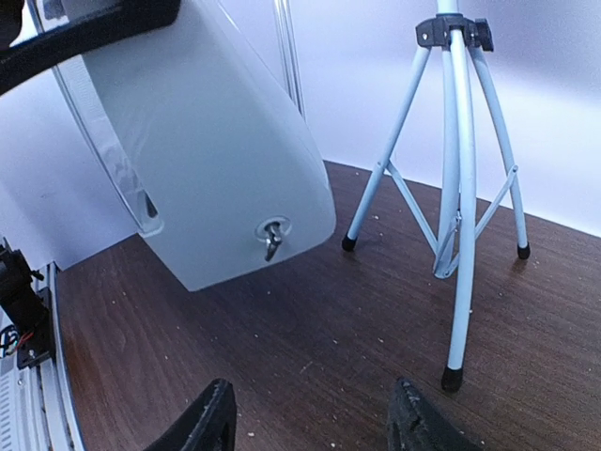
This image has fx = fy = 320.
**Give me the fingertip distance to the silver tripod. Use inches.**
10.6in, roughly.

